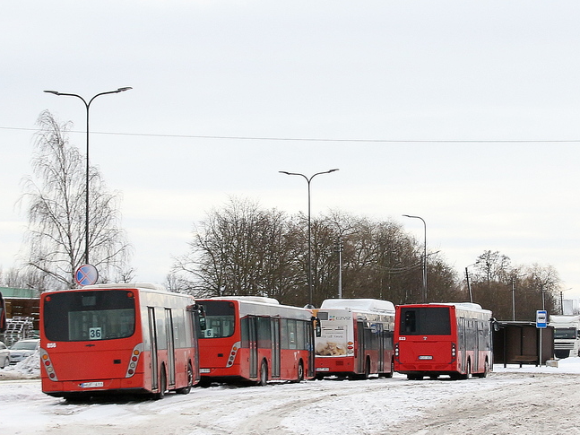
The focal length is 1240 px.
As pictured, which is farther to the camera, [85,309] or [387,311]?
[387,311]

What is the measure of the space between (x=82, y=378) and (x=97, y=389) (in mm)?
415

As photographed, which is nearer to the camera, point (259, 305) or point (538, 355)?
point (259, 305)

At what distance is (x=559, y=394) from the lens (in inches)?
1139

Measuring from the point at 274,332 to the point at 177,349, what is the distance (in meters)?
9.05

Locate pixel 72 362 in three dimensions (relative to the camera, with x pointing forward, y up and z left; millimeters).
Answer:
(26111, -3038, 4559)

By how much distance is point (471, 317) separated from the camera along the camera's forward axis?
46881 millimetres

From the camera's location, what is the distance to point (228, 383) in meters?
38.0

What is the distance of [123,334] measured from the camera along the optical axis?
85.9 ft

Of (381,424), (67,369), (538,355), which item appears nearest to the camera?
(381,424)

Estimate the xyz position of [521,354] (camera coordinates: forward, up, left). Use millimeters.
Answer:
(65010, -7189, -12127)

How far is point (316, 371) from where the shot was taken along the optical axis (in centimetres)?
4785

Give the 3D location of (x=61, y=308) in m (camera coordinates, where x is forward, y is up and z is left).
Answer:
(26.32, -1.91, 4.83)

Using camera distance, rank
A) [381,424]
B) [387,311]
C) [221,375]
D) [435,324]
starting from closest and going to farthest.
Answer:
[381,424] < [221,375] < [435,324] < [387,311]

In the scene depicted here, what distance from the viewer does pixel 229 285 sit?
241ft

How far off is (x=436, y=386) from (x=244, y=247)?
40755mm

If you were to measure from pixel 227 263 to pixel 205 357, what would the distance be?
39.0 m

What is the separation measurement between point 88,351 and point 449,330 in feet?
64.6

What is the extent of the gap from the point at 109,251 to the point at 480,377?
19168 millimetres

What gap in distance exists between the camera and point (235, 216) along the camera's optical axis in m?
79.3

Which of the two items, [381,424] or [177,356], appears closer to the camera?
[381,424]

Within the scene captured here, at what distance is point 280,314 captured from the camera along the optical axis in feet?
131

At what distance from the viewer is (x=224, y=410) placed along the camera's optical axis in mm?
23280
